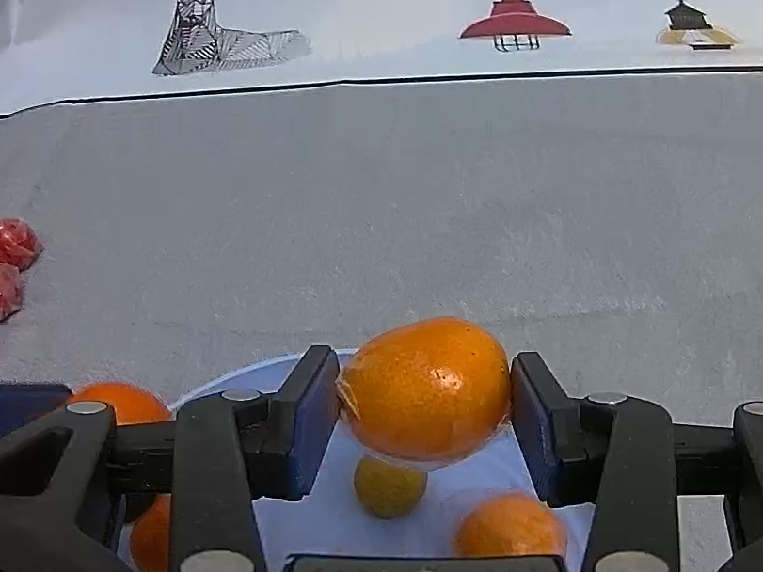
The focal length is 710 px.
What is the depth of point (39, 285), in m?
0.344
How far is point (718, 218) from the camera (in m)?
0.350
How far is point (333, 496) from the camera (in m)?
0.249
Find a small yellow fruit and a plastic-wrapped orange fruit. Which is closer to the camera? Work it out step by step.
Small yellow fruit: pixel (388, 492), depth ≈ 23.8 cm
Plastic-wrapped orange fruit: pixel (424, 390), depth ≈ 13.6 cm
Compare the depths: 13.6 < 23.8
Closer: plastic-wrapped orange fruit
